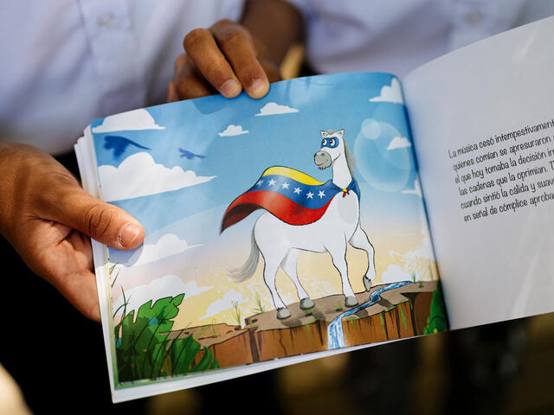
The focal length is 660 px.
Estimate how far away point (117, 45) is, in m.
0.49
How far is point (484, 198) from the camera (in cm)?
40.8
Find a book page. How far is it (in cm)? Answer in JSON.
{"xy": [262, 232], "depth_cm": 41.8}
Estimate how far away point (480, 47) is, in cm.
41.3
